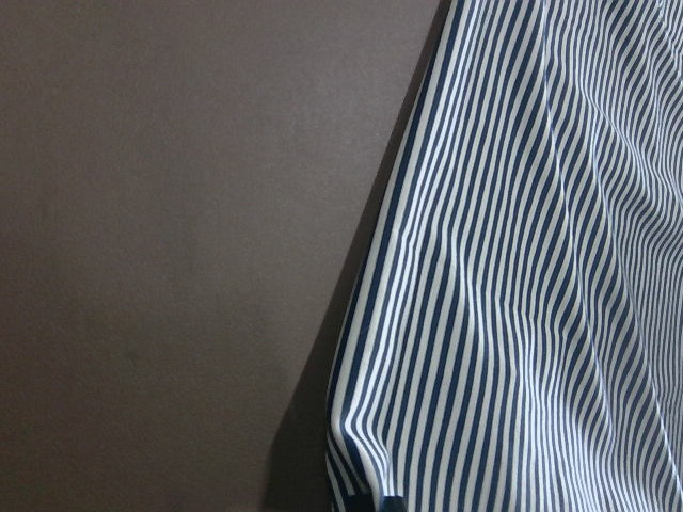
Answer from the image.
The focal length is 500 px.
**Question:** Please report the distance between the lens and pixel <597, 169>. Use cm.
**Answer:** 27.3 cm.

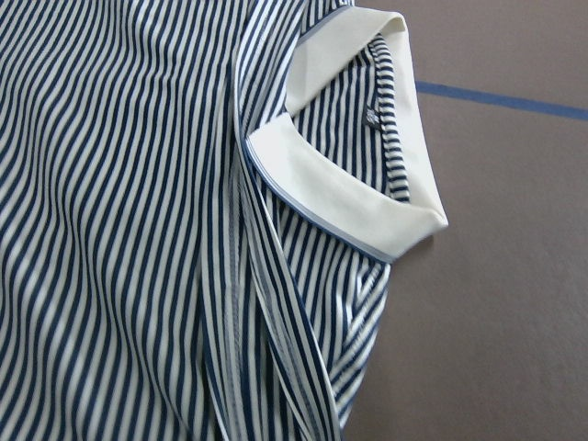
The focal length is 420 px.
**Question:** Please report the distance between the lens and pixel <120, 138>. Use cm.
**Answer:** 25.3 cm.

